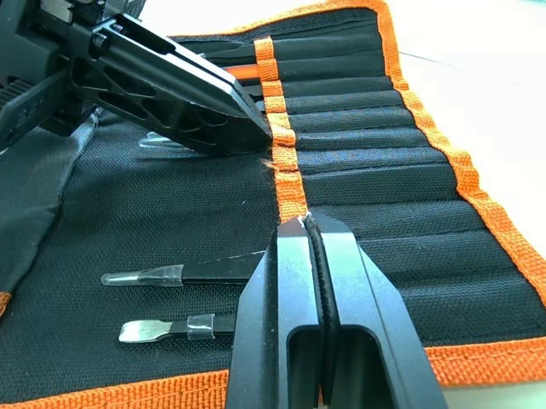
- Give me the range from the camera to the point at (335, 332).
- 59 millimeters
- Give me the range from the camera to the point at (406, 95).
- 172 millimeters
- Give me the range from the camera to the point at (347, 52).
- 191 millimeters
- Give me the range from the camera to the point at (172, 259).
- 115 millimeters
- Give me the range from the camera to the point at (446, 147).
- 141 millimeters
